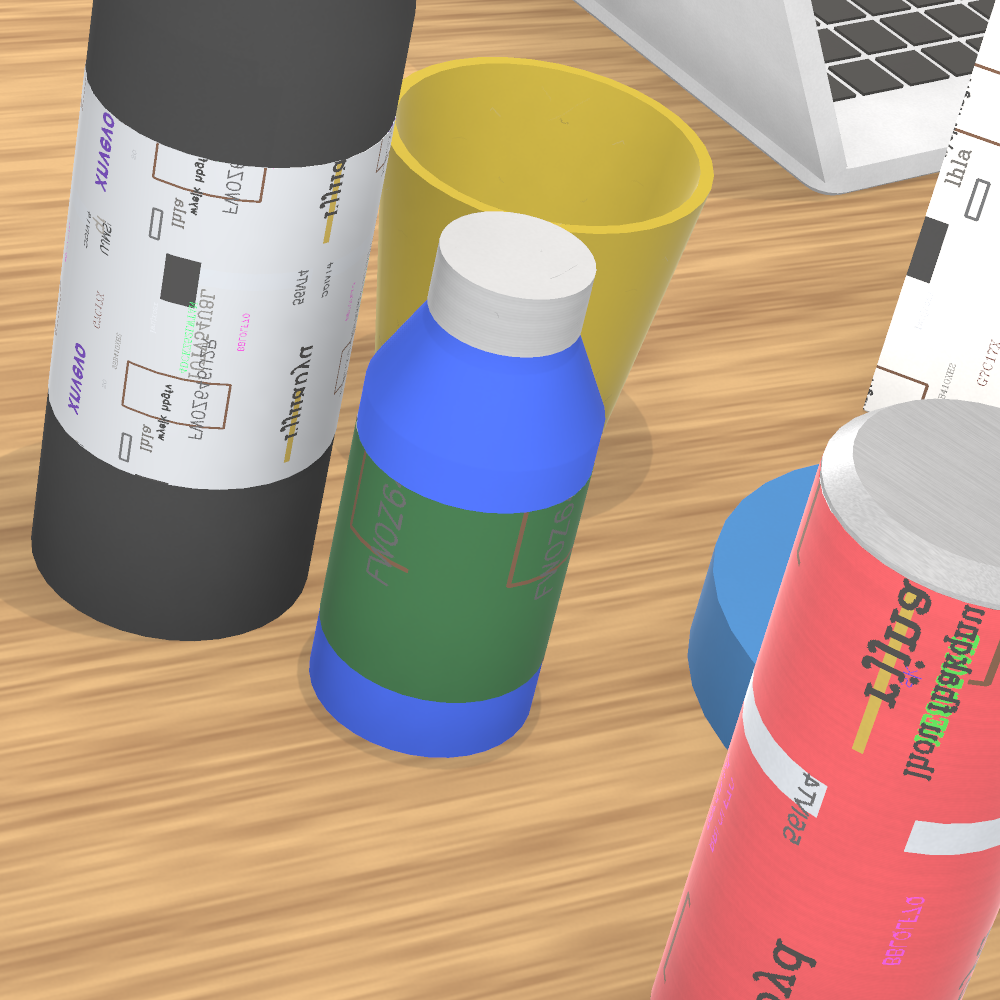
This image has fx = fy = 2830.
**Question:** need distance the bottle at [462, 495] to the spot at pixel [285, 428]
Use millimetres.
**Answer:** 48 mm

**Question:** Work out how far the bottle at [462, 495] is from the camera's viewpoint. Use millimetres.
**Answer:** 536 mm

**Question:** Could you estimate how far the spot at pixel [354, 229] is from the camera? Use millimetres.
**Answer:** 545 mm

